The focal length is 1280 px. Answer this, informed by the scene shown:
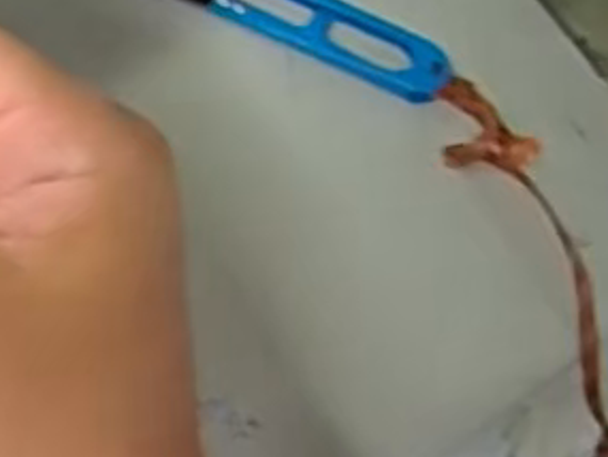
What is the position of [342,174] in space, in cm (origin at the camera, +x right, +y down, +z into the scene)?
(1.0, -1.5, 35.1)

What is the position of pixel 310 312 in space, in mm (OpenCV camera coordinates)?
(1, 22, 342)

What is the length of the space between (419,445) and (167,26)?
0.13 meters

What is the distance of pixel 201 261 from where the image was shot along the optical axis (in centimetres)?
34.5

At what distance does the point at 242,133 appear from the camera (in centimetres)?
35.0

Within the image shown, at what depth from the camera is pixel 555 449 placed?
1.292 feet

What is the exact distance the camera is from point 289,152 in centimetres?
35.0

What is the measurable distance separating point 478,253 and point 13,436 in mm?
190

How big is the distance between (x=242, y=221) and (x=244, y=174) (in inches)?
0.50

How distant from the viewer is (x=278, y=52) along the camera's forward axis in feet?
1.18

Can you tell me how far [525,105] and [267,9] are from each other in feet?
0.26

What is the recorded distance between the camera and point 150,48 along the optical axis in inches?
14.05

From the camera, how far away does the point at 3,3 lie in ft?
1.16

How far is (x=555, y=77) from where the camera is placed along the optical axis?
14.58 inches

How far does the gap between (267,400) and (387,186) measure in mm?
65

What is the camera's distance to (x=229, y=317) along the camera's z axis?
0.34 meters

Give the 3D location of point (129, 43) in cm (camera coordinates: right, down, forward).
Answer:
(-4.9, -5.2, 35.6)

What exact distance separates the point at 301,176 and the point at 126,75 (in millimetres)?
56
